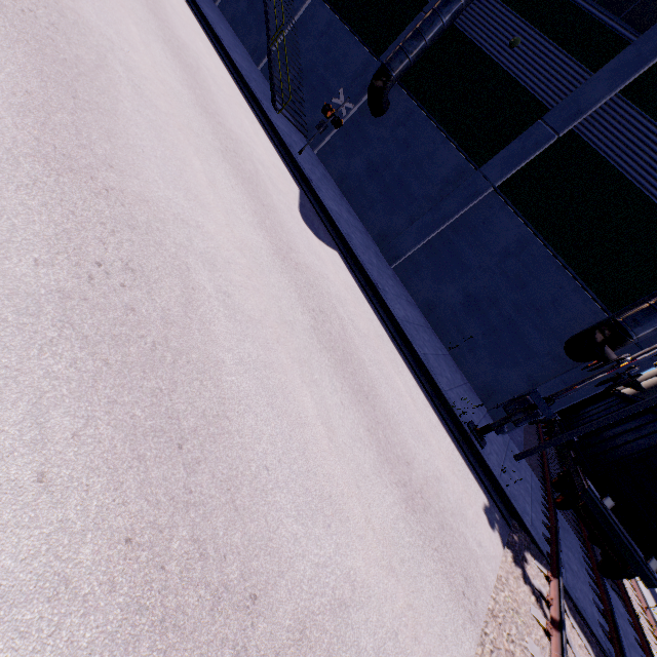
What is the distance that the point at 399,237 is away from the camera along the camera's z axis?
14508 millimetres

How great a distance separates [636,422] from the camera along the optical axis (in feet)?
41.4

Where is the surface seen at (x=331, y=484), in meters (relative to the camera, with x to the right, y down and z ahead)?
(0.03, 1.85, 3.91)

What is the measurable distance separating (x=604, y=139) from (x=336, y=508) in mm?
14603

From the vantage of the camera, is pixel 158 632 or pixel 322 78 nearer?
pixel 158 632

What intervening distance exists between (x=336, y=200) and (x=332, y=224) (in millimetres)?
3234

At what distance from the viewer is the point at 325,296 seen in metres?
7.36

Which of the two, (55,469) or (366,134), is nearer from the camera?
(55,469)

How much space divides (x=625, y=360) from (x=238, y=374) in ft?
26.7

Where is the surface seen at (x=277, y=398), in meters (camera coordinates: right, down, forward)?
(-0.63, 0.87, 4.07)

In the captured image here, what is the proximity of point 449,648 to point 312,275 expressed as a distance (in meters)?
6.37

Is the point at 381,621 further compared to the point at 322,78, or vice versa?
the point at 322,78

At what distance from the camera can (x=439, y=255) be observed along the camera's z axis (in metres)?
13.8

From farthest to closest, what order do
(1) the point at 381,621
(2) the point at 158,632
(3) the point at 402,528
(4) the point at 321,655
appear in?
(3) the point at 402,528, (1) the point at 381,621, (4) the point at 321,655, (2) the point at 158,632

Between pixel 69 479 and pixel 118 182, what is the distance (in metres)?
3.65

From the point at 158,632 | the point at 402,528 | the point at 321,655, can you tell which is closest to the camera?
the point at 158,632

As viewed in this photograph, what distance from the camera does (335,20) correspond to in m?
17.5

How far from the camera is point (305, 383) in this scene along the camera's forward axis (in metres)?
4.73

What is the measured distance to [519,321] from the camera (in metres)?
12.1

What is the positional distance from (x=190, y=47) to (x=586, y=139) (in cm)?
1402

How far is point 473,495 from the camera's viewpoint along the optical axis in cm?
716

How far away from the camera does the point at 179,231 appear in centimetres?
454

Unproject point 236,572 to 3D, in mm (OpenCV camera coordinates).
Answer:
(-707, 1877, 2529)
